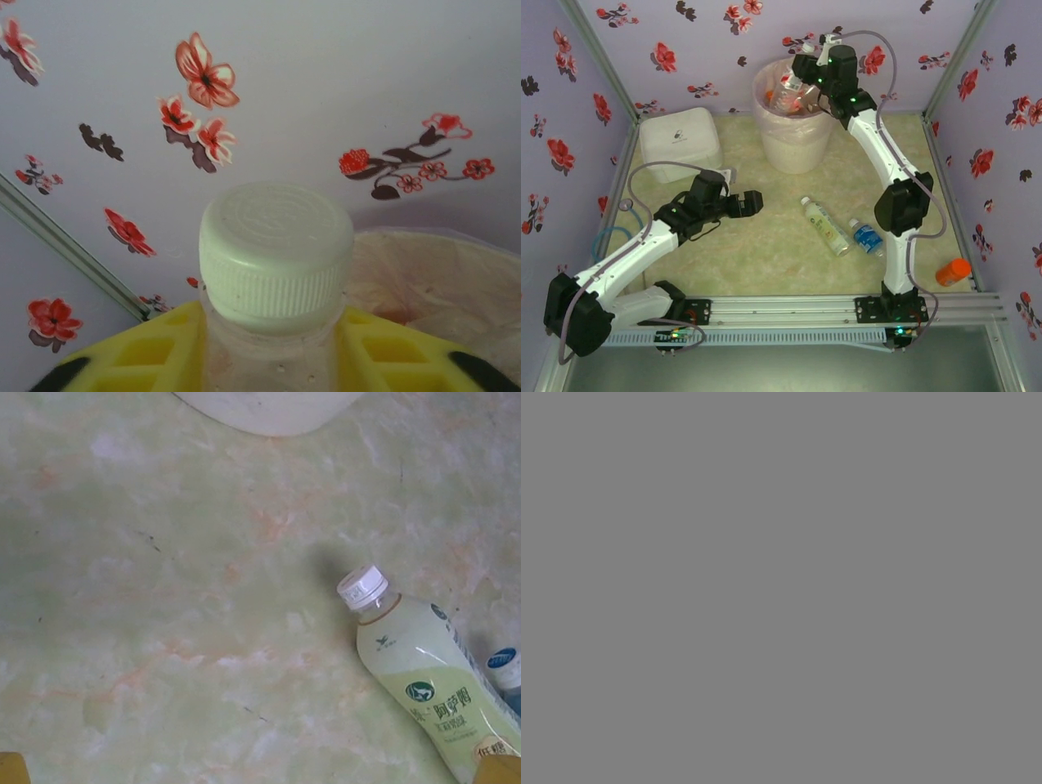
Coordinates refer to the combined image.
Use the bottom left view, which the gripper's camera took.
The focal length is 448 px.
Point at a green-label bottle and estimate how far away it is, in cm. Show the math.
Location: (427, 678)
Edges: (410, 713), (474, 659)
Apparent span = √((474 − 410)² + (713 − 659)²) = 84 px
Actual span ≈ 5.4 cm
Depth = focal length × actual span / apparent span = 448 × 5.4 / 84 = 28.8 cm
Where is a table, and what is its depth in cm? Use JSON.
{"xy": [108, 621], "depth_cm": 24.7}
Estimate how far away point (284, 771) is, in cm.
27.7
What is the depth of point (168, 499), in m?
0.282
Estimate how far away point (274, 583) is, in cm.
30.6
